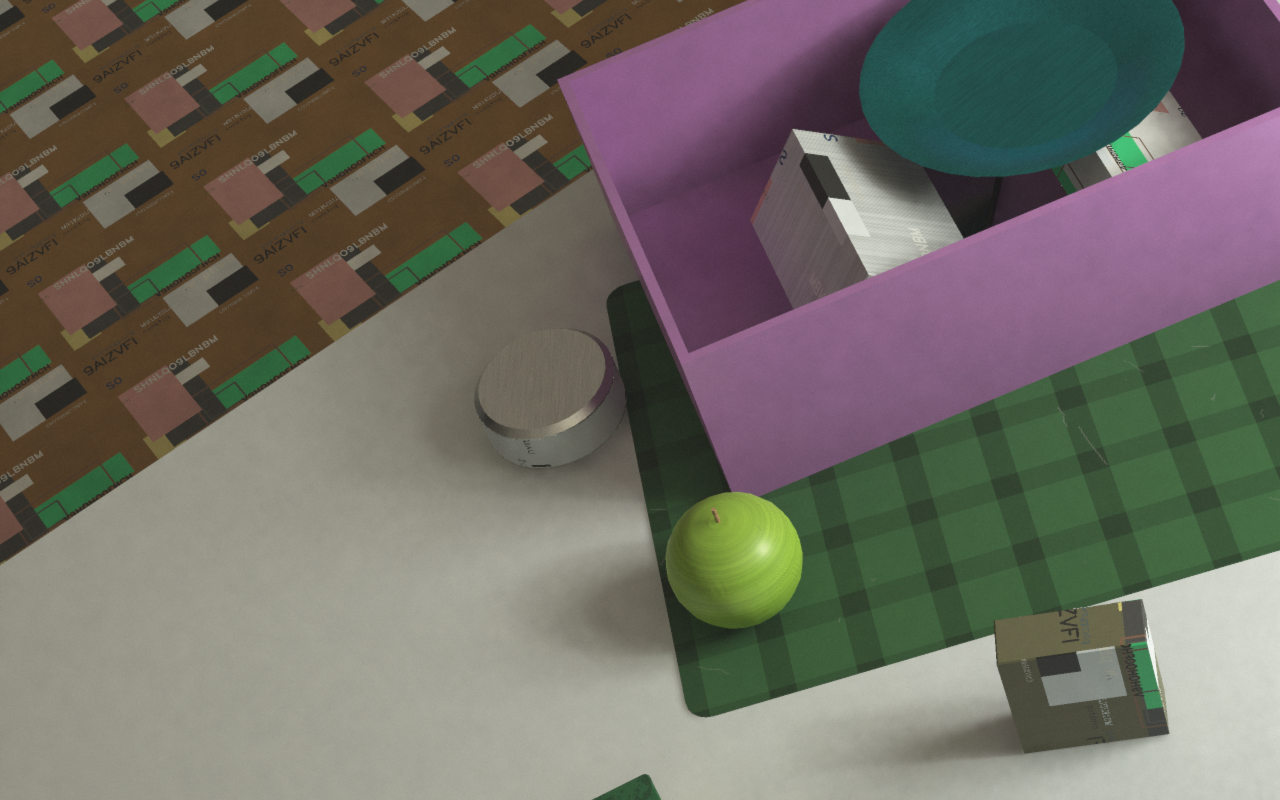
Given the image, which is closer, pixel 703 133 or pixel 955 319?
pixel 955 319

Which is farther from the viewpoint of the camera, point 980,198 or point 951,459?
point 980,198

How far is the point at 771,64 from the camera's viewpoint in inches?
68.29

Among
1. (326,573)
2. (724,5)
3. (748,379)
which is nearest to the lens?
(748,379)

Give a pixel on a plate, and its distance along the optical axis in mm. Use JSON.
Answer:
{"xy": [1017, 80], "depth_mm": 1648}

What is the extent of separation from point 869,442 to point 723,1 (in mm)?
1428

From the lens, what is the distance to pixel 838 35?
1.734 m

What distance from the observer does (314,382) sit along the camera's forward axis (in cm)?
177.0

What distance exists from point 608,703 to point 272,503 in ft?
0.924

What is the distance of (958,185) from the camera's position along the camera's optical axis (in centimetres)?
171.0

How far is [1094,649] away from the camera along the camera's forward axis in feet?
4.537

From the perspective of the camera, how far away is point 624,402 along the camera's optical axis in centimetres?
167.4

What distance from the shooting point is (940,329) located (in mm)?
1559

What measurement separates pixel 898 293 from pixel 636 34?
1477 millimetres

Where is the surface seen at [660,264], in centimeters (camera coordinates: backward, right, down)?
(-174.8, 1.2, -8.2)

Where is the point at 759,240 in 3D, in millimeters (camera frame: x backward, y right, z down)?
(-1738, 72, -96)

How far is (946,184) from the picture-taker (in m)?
1.714

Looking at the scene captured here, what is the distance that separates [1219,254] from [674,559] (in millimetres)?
347
